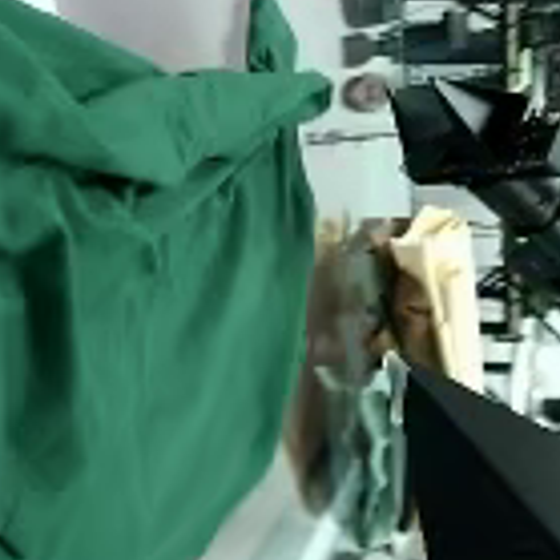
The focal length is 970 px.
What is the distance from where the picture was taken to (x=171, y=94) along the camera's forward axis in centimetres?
53.5

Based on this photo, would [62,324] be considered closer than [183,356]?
Yes

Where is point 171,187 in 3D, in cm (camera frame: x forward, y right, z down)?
(54.7, -6.2, -5.3)

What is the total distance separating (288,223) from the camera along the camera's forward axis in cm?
76.5

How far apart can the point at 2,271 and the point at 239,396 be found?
0.293 metres

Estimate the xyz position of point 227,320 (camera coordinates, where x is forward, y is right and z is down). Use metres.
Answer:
(0.628, -0.034, 0.026)

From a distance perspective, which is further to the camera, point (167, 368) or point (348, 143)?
point (348, 143)

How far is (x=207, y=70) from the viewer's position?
23.64 inches

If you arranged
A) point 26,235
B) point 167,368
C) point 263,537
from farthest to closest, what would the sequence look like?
point 263,537 > point 167,368 > point 26,235

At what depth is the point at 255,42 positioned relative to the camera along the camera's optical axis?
2.326ft

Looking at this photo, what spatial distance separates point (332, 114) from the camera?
908mm

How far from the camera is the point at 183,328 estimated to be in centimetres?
58.9

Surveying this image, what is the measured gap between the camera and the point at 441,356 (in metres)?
0.984

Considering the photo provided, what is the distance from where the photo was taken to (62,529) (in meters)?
0.437

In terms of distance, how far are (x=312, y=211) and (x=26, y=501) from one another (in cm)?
44.2

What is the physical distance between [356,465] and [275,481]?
0.208 meters

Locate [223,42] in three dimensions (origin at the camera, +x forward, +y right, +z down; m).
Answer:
(0.663, -0.039, -0.164)

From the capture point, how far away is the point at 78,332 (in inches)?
16.84

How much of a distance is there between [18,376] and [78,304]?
0.046m

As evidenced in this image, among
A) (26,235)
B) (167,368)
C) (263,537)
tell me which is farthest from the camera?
(263,537)

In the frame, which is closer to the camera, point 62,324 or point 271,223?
point 62,324

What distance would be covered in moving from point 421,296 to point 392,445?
0.583 feet

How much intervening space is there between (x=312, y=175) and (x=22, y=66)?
49.2 cm
